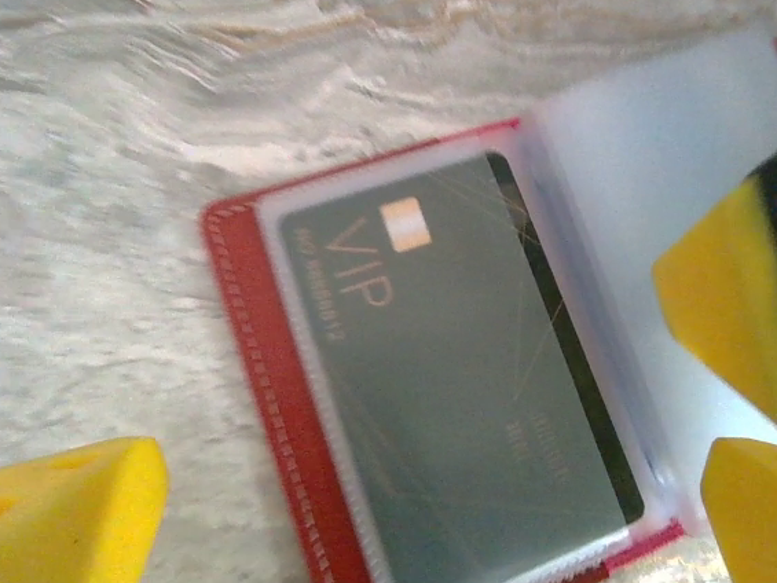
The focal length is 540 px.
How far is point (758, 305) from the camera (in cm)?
6.9
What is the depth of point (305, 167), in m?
0.130
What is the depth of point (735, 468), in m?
0.084
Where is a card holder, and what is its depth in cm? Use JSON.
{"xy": [414, 465], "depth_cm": 11.2}
